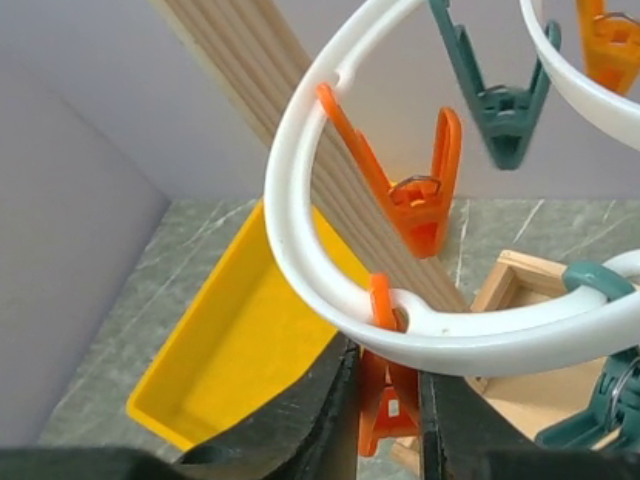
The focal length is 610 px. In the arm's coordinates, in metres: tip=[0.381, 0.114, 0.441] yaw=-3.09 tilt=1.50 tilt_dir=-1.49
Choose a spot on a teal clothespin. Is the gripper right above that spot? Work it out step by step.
Teal clothespin: at (505, 111)
Spot straight below the gripper: (390, 342)
Gap right in the image ≈ 0.034 m
Gap up in the image ≈ 0.076 m
Image right, in the arm's axes = (cos(yaw), sin(yaw)) = (cos(-3.09), sin(-3.09)) = (-0.999, -0.052)
Image up, in the arm's axes = (-sin(yaw), cos(yaw)) = (0.052, -0.999)
Move = gap right · image right + gap up · image up = 0.034 · (-0.999, -0.052) + 0.076 · (0.052, -0.999) = (-0.030, -0.078) m
Target = tip + move = (0.381, 0.114) + (-0.030, -0.078) = (0.351, 0.036) m
Distance to move = √((-0.030)² + (-0.078)²) = 0.084 m
Lined up (within 0.02 m)? 0.084 ≥ 0.02, so no
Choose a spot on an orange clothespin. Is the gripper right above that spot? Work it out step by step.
Orange clothespin: at (417, 204)
Spot straight below the gripper: (390, 342)
Gap right in the image ≈ 0.001 m
Gap up in the image ≈ 0.056 m
Image right, in the arm's axes = (cos(yaw), sin(yaw)) = (cos(-3.09), sin(-3.09)) = (-0.999, -0.052)
Image up, in the arm's axes = (-sin(yaw), cos(yaw)) = (0.052, -0.999)
Move = gap right · image right + gap up · image up = 0.001 · (-0.999, -0.052) + 0.056 · (0.052, -0.999) = (0.002, -0.056) m
Target = tip + move = (0.381, 0.114) + (0.002, -0.056) = (0.383, 0.058) m
Distance to move = √(0.002² + (-0.056)²) = 0.056 m
Lined up (within 0.02 m)? 0.056 ≥ 0.02, so no
